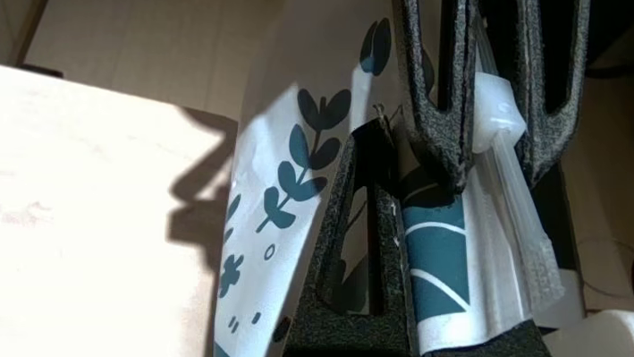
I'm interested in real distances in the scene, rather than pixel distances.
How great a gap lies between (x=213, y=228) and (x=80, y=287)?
0.237 feet

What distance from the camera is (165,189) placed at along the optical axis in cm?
32.9

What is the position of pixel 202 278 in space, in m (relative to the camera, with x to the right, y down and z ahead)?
(-0.059, 0.052, 0.311)

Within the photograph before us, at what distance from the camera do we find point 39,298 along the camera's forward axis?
28.5cm

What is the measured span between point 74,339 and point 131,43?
3.561ft

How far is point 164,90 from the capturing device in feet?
4.055

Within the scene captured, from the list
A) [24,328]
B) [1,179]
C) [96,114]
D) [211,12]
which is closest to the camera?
[24,328]

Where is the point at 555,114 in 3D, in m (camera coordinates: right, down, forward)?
(0.041, -0.011, 0.098)

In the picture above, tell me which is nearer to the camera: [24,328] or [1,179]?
[24,328]

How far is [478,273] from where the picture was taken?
3.45 inches

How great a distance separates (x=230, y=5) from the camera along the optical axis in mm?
1402

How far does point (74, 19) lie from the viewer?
124.0 cm

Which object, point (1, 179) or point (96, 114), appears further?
point (96, 114)

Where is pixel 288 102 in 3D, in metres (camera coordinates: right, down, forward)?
(-0.008, -0.023, 0.172)

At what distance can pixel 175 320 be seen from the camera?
0.975ft

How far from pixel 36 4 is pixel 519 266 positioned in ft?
4.244

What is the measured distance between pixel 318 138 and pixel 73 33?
1214mm

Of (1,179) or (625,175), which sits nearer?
(1,179)

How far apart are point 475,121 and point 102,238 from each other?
10.00 inches

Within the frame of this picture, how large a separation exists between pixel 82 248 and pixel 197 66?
1.039 metres

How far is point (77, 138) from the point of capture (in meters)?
0.330

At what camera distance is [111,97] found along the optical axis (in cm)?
34.8

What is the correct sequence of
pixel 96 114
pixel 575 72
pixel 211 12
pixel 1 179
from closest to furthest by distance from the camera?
pixel 575 72
pixel 1 179
pixel 96 114
pixel 211 12
